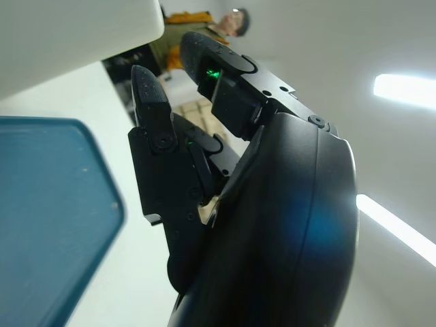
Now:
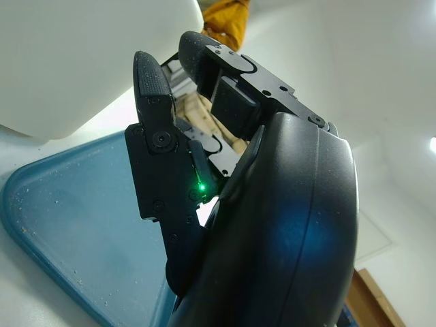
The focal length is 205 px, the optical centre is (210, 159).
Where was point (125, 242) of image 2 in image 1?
[30, 235]
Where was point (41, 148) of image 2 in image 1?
out of view
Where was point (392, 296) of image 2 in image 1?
out of view
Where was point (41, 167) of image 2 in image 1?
out of view
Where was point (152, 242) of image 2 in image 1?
[66, 244]
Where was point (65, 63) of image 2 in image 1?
[13, 18]
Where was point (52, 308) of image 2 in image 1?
out of view
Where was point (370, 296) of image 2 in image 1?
out of view
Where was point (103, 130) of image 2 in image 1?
[41, 110]
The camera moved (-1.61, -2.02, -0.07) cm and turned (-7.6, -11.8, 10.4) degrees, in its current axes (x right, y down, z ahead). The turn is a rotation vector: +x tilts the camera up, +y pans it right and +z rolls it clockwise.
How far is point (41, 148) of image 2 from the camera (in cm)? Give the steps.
Match in image 1: out of view, so can't triangulate
Depth by eye ≈ 17.9 cm
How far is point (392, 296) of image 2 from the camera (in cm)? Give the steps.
Match in image 1: out of view, so can't triangulate
Depth by eye ≈ 241.6 cm
